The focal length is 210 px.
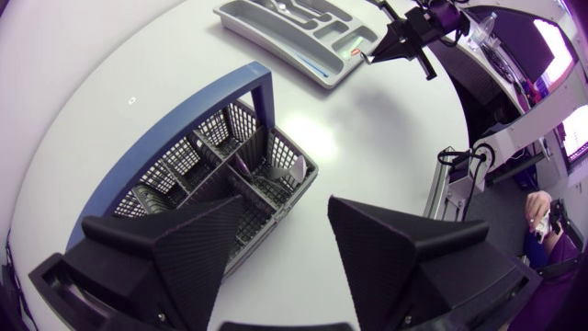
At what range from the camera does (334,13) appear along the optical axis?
0.488 m

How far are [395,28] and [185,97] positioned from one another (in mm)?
404

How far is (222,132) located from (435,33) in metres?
0.359

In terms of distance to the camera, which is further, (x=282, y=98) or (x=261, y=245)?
(x=282, y=98)

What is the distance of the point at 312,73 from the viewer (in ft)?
1.204

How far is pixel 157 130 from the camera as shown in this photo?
0.320ft

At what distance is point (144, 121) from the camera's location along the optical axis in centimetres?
33.3

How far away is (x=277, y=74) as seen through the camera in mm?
403

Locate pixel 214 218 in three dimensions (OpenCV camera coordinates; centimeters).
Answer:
(-2.6, 2.5, 7.2)

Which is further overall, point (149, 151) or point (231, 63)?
point (231, 63)

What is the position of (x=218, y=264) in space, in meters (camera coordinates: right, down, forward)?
(-0.028, 0.048, 0.075)

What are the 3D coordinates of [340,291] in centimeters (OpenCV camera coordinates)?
(8.3, 21.5, 25.5)

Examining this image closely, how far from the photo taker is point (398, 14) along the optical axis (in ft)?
2.065

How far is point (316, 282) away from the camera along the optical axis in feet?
0.852

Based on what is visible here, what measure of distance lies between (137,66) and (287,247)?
517 mm

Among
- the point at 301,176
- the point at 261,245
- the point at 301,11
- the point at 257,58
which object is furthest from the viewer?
the point at 301,11

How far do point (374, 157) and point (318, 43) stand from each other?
0.857 feet

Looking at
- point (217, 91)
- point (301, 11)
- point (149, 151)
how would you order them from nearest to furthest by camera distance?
point (149, 151) → point (217, 91) → point (301, 11)

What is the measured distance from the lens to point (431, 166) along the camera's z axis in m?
0.357

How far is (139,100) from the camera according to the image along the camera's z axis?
0.350m

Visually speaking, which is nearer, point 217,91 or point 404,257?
point 404,257

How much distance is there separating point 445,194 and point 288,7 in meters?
0.601

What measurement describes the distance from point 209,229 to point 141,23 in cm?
71.8
